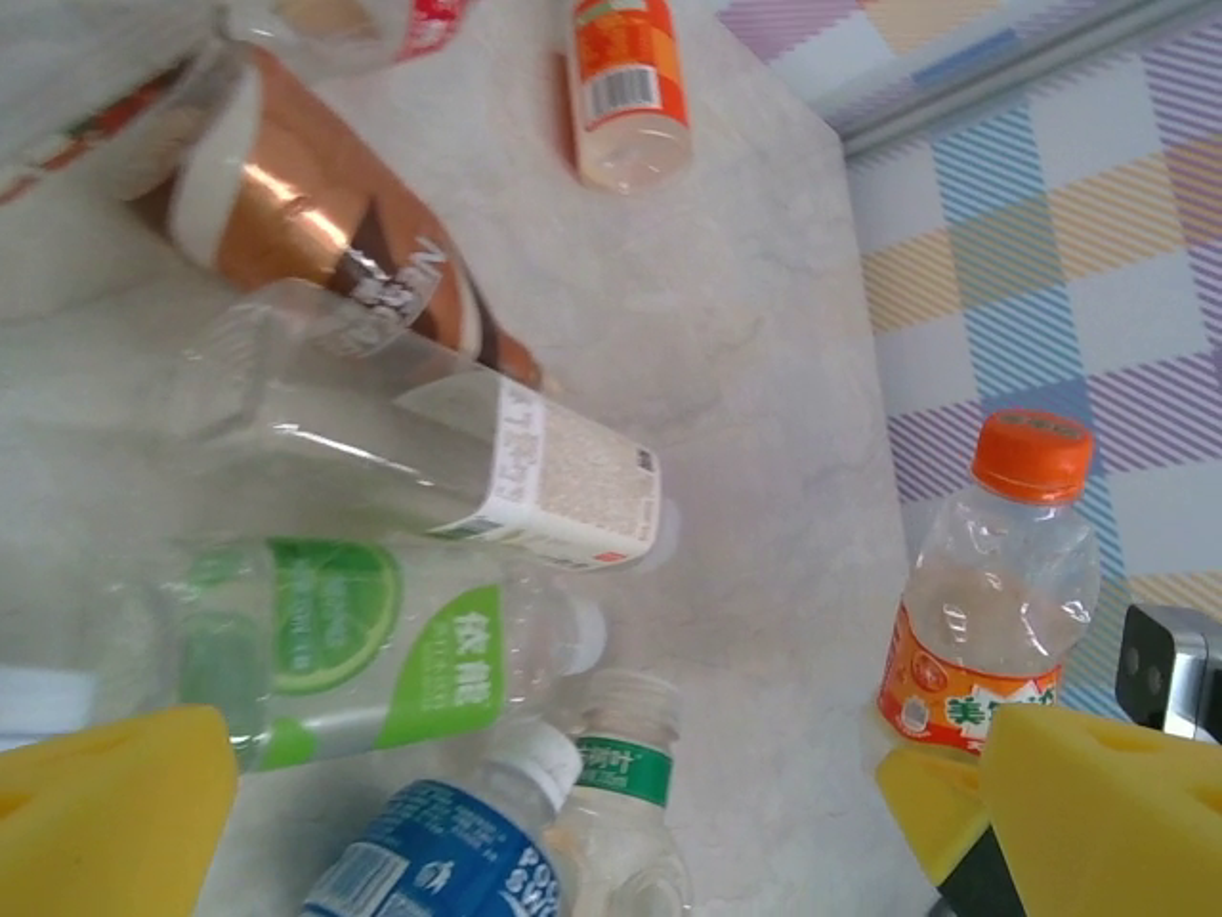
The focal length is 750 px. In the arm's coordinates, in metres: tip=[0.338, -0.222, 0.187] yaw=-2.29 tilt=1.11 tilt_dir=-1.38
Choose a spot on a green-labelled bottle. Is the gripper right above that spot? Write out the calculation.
Green-labelled bottle: at (363, 650)
Where the gripper would land: (102, 736)
Error right in the image ~ 0.037 m
Error up in the image ~ 0.020 m
Image right, in the arm's axes = (cos(yaw), sin(yaw)) = (cos(-2.29), sin(-2.29)) = (-0.659, -0.752)
Image up, in the arm's axes = (-sin(yaw), cos(yaw)) = (0.752, -0.659)
Move = error right * image right + error up * image up = 0.037 * (-0.659, -0.752) + 0.020 * (0.752, -0.659) = (-0.009, -0.041) m
Target = tip + move = (0.338, -0.222) + (-0.009, -0.041) = (0.329, -0.263) m
Length of the move = sqrt((-0.009)**2 + (-0.041)**2) = 0.042 m
Lined up (within 0.02 m)? 0.042 >= 0.02, so no
